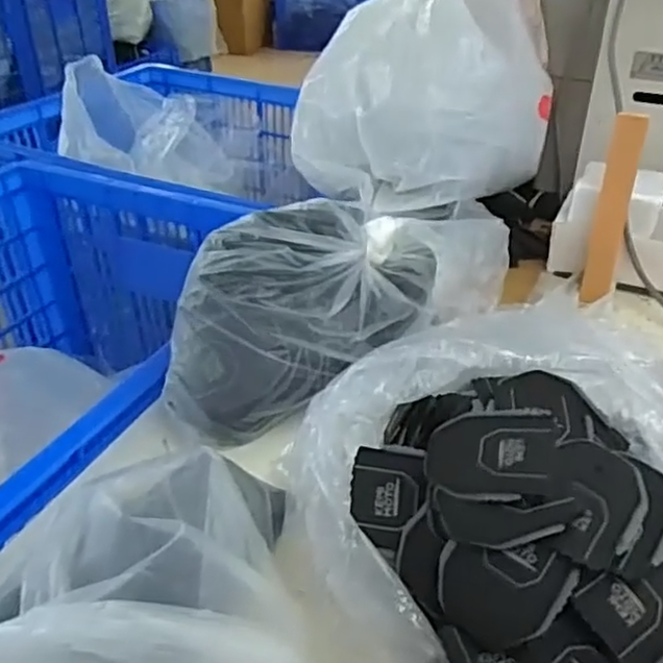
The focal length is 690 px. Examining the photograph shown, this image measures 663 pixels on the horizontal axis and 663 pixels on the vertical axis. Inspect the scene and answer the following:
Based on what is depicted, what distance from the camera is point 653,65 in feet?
2.45

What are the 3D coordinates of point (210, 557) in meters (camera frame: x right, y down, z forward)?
(-0.068, 0.129, 0.410)

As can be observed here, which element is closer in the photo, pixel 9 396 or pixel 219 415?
pixel 219 415

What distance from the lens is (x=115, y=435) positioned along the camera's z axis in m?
0.58

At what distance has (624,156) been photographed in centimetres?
61.9

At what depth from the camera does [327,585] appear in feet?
1.28

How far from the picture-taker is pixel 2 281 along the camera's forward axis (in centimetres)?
99.4

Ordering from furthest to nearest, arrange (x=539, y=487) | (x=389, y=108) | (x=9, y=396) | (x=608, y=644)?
(x=9, y=396) → (x=389, y=108) → (x=539, y=487) → (x=608, y=644)

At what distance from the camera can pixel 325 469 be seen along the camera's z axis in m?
0.43

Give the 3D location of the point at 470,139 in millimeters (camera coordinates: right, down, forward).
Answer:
(148, -201, 711)

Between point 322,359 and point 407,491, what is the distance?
0.15 metres

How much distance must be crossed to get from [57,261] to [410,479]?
0.78 m

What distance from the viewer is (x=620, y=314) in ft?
2.19

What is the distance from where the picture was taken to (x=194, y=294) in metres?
0.55

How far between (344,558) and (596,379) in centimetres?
21.9

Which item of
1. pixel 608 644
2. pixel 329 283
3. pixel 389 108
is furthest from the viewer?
pixel 389 108

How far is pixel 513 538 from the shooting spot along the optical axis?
386 mm

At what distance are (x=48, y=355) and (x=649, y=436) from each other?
0.70 meters

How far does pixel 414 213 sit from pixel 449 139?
0.306ft

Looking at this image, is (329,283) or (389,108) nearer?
(329,283)

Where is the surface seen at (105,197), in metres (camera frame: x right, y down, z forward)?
(-0.300, -0.182, 0.952)

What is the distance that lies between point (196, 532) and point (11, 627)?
0.10 metres

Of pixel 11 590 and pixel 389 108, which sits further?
pixel 389 108
